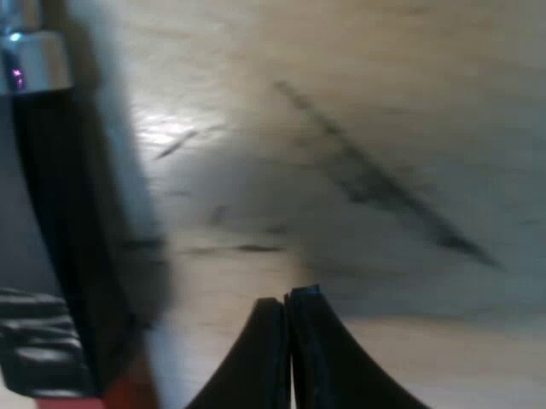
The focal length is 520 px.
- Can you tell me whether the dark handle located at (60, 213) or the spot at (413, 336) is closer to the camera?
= dark handle located at (60, 213)
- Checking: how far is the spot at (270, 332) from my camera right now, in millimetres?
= 95
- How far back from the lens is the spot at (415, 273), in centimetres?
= 12.5
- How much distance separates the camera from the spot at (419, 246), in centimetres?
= 12.2
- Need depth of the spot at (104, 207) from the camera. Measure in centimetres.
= 13.0
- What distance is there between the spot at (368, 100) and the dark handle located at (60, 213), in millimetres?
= 70
